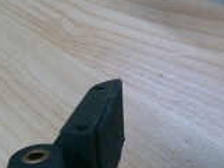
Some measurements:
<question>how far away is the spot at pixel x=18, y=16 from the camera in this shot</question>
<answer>20.1 cm</answer>
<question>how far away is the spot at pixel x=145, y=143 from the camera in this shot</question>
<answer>13.0 cm</answer>
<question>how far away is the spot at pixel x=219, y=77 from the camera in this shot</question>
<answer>13.9 cm</answer>
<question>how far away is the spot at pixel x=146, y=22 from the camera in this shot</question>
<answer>17.1 cm</answer>
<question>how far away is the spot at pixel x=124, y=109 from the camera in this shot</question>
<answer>14.3 cm</answer>
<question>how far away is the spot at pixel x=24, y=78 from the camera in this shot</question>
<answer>17.0 cm</answer>
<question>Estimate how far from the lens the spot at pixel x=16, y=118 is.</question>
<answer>15.6 cm</answer>
